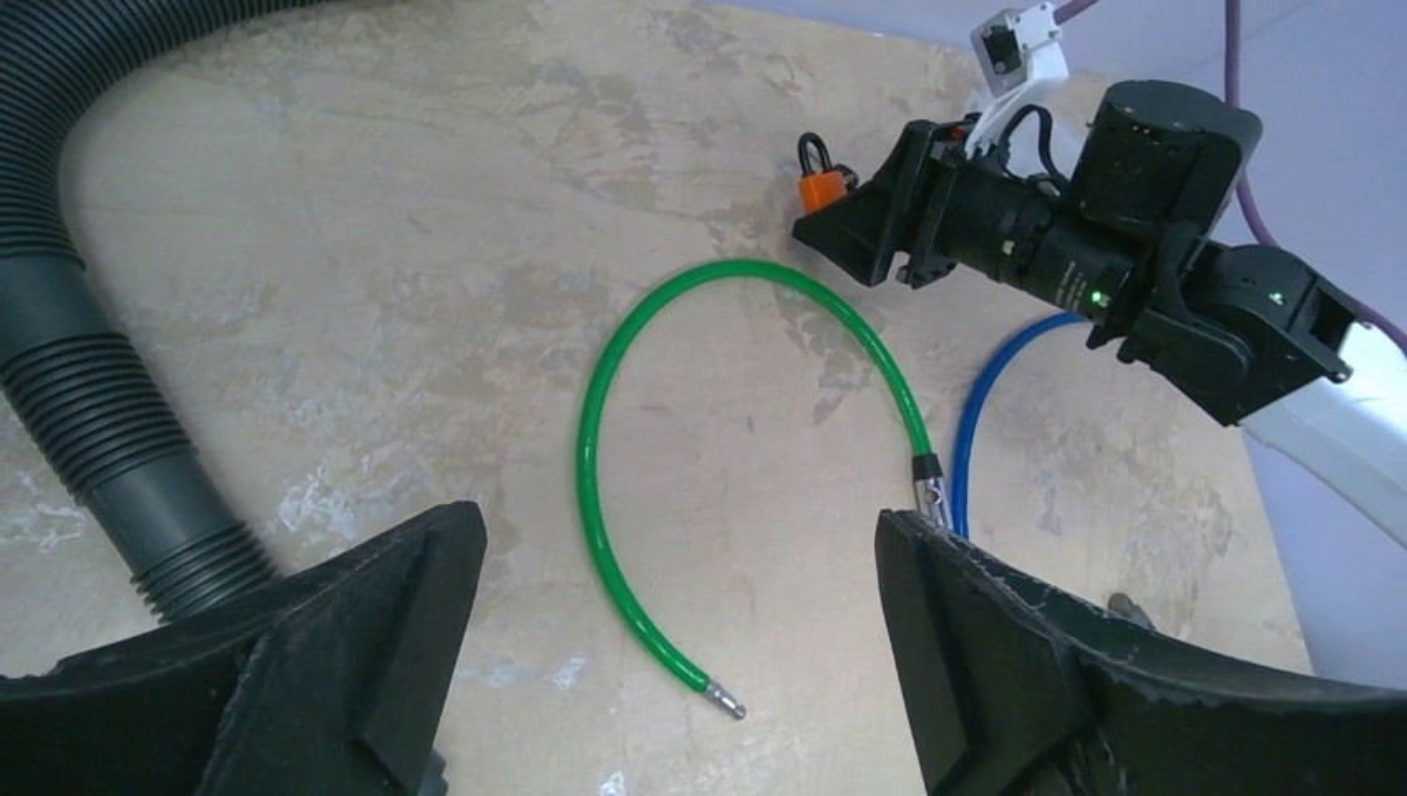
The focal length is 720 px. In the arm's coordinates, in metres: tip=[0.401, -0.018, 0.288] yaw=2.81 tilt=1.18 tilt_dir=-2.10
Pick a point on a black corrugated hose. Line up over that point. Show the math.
Black corrugated hose: pixel (83, 415)
Spot straight below the gripper: (473, 580)
Offset right in the picture ≈ -0.166 m
Offset up in the picture ≈ 0.057 m
Picture right, in the arm's axes = (cos(yaw), sin(yaw)) = (cos(2.81), sin(2.81)) = (-0.946, 0.326)
Picture up, in the arm's axes = (-sin(yaw), cos(yaw)) = (-0.326, -0.946)
Move = offset right × picture right + offset up × picture up = -0.166 × (-0.946, 0.326) + 0.057 × (-0.326, -0.946) = (0.138, -0.108) m
Goal = tip + move = (0.401, -0.018) + (0.138, -0.108) = (0.539, -0.126) m
Length of the move = √(0.138² + (-0.108)²) = 0.175 m
Lined up to begin with (within 0.02 m)? 0.175 ≥ 0.02, so no
